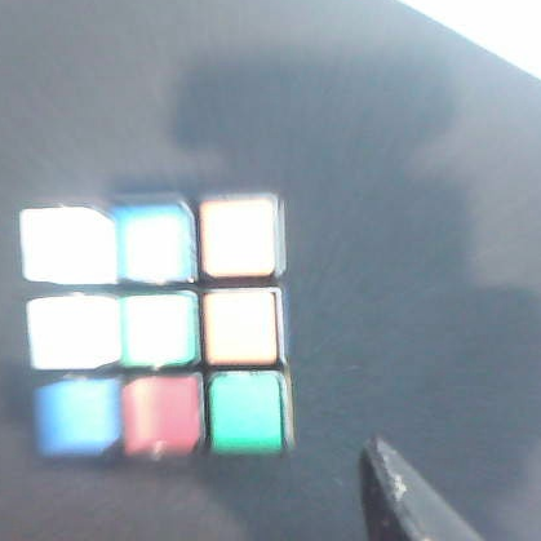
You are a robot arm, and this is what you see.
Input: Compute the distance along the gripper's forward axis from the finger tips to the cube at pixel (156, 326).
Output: It's 4.4 centimeters.
